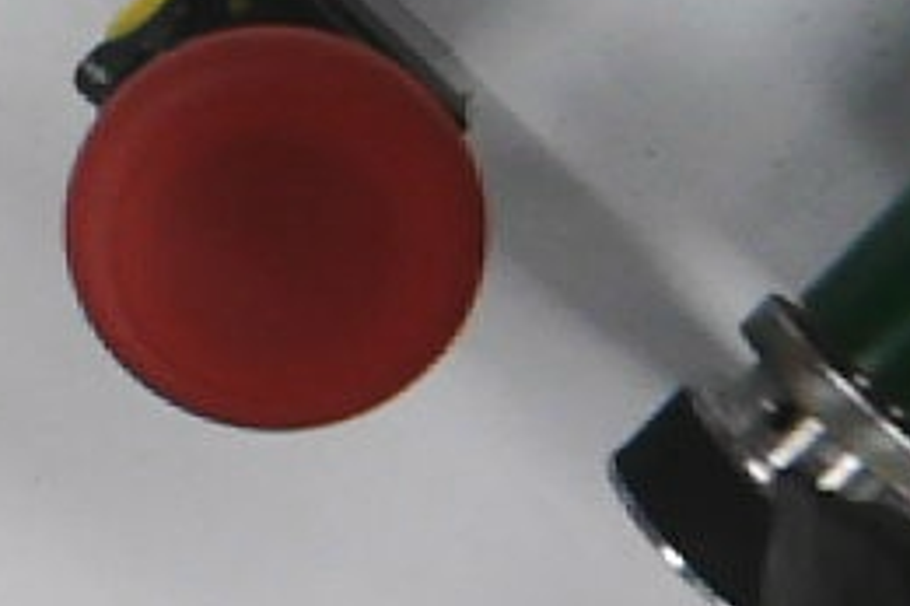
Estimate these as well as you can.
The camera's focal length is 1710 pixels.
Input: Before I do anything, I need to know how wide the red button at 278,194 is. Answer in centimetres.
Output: 3.8 centimetres
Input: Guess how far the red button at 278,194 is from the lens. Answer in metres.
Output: 0.153 metres
